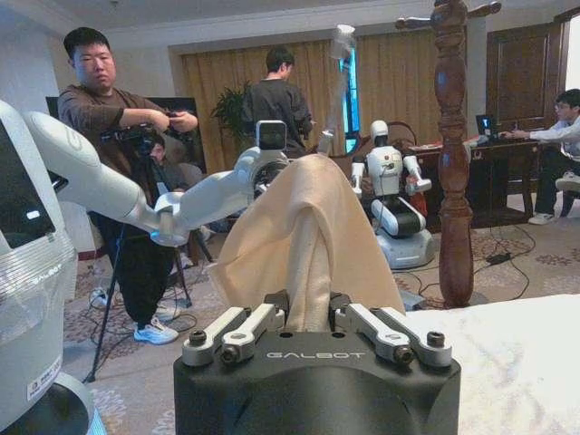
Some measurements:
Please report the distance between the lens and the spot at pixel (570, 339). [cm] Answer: 73.5 centimeters.
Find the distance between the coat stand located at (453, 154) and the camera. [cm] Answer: 98.3 centimeters.
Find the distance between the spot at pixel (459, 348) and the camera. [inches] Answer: 29.6 inches.
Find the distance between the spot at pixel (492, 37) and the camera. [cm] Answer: 421.9 centimeters.
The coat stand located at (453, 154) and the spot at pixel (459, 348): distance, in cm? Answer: 52.2 centimeters.
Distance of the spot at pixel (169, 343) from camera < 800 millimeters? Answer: Nope.
